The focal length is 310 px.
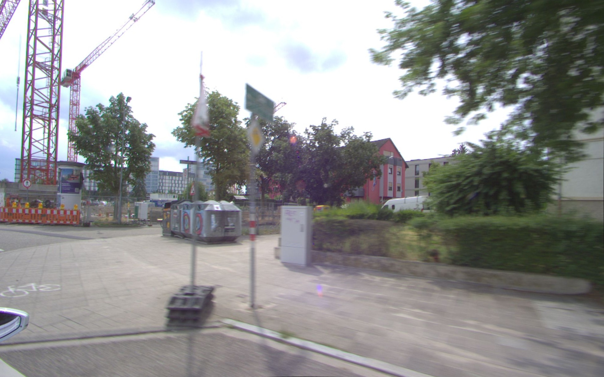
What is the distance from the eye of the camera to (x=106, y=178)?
2347 centimetres

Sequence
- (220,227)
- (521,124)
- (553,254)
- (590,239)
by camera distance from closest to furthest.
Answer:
(590,239) < (553,254) < (521,124) < (220,227)

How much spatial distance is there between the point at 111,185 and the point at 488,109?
2480cm

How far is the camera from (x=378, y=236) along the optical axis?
7.48 m

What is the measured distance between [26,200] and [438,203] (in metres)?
30.7

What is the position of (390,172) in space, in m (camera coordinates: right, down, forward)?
(15.79, -3.77, 55.13)

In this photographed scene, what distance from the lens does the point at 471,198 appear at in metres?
9.83

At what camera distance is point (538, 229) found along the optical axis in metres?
5.76

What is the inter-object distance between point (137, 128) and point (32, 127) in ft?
38.3

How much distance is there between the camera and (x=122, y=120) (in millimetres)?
23267

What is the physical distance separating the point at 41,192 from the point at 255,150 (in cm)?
2977

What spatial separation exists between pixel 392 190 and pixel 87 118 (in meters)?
45.5

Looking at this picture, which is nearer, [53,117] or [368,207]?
[368,207]

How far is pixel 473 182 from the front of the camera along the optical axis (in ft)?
32.0

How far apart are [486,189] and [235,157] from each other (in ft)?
37.8

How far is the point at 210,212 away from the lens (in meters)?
11.6

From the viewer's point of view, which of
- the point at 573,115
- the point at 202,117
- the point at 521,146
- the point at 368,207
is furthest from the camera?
the point at 368,207

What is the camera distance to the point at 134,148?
24.0 m

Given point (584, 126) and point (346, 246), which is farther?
point (346, 246)

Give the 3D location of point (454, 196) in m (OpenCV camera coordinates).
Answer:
(4.99, 0.06, 10.15)

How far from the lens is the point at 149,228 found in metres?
20.7

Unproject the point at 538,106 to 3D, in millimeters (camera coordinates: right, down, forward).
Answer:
(4950, -1776, 6468)

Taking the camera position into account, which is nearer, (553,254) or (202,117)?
(202,117)
